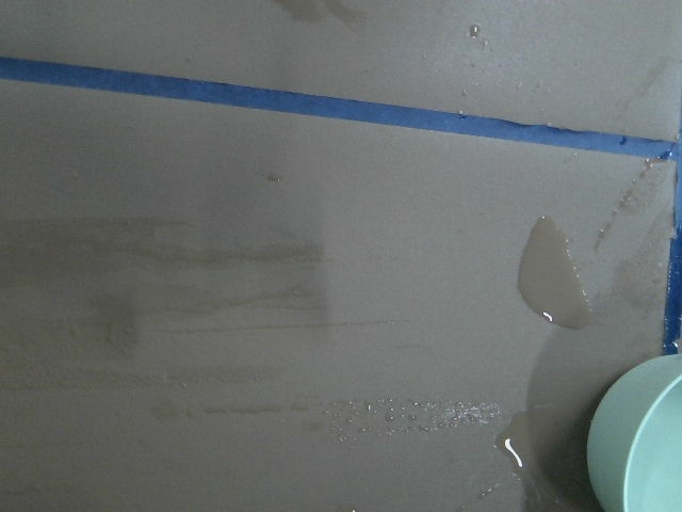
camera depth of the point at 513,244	25.1 cm
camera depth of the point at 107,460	22.4 cm
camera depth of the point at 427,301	24.5 cm
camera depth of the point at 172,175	22.7 cm
